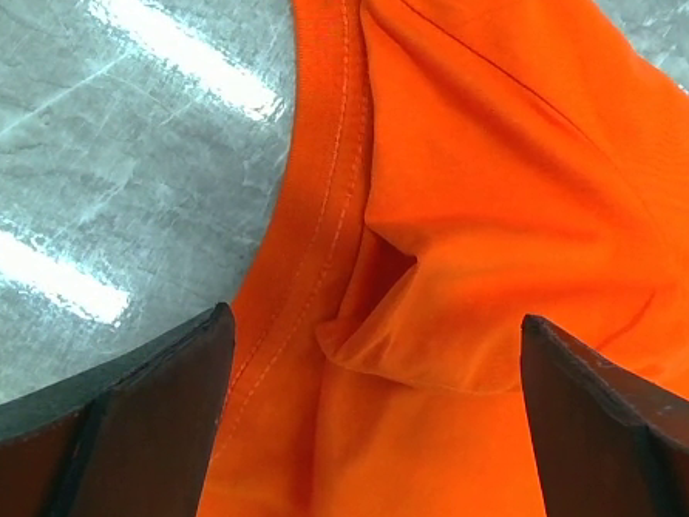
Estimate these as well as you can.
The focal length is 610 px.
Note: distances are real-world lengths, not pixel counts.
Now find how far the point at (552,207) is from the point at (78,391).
About 0.197 m

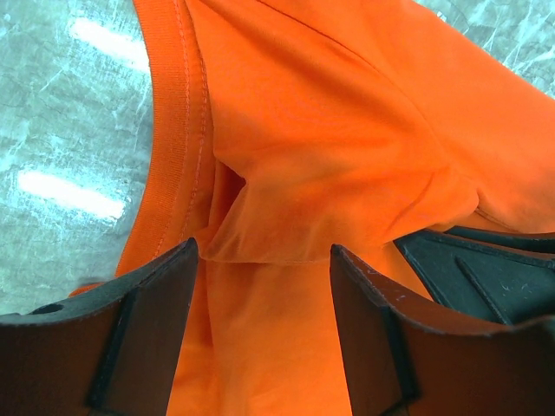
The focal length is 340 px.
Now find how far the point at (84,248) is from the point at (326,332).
About 0.163 m

